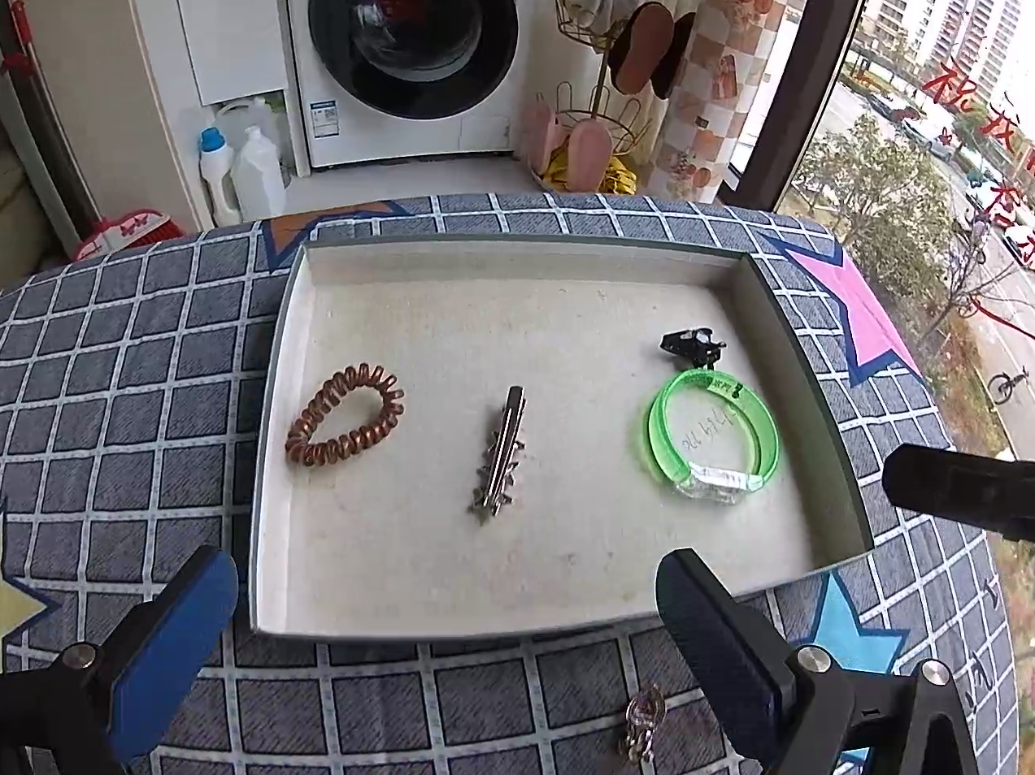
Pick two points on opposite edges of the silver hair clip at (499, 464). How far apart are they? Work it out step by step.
True span ≈ 6.5 cm
Endpoints: (487, 519), (517, 386)
Apparent span = √((517 - 487)² + (519 - 386)²) = 136 px
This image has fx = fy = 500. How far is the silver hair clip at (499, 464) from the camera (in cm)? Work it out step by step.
Distance from the camera = focal length × true span / apparent span = 500 × 6.5 / 136 = 23.9 cm
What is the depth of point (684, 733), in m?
0.17
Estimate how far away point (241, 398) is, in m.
0.26
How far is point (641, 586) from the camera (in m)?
0.20
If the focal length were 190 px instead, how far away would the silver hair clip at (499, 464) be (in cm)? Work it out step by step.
Distance from the camera = focal length × true span / apparent span = 190 × 6.5 / 136 = 9.1 cm
